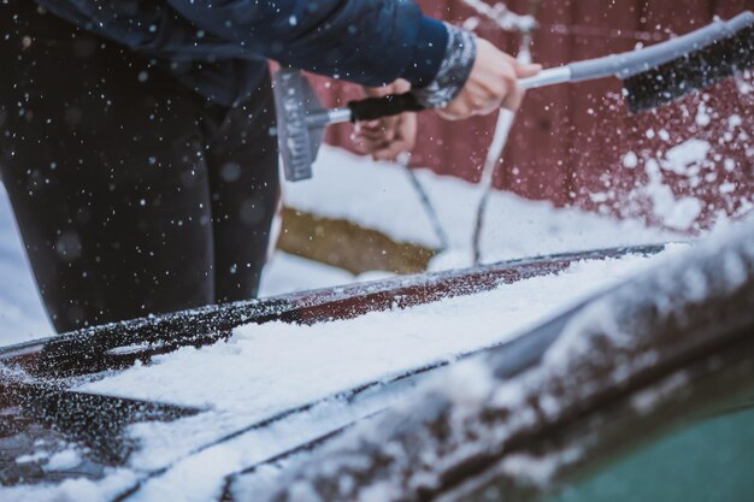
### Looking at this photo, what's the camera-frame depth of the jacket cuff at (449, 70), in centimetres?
roughly 172.5 centimetres

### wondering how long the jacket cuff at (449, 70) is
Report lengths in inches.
roughly 4.7 inches

